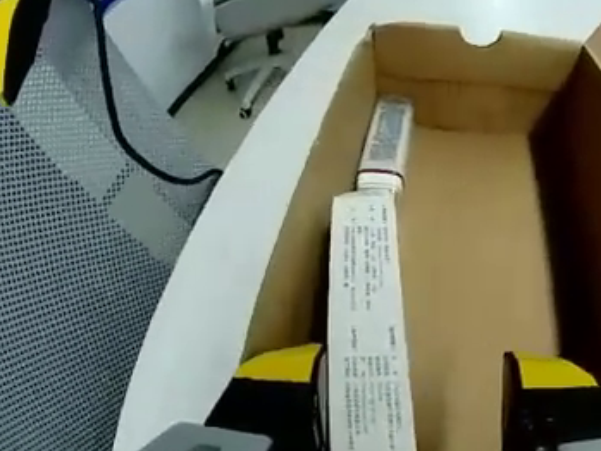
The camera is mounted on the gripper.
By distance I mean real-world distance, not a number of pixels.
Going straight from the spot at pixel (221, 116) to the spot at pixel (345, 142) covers one hundred sixty-two centimetres.
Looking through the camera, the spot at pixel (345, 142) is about twenty centimetres away.
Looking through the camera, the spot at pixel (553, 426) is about six centimetres away.
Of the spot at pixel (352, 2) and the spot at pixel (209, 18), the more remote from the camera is the spot at pixel (209, 18).
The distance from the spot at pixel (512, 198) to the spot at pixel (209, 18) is one hundred thirty-five centimetres.
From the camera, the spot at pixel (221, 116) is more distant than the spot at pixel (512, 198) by one hundred forty-eight centimetres.
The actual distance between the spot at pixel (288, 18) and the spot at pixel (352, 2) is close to one hundred four centimetres.
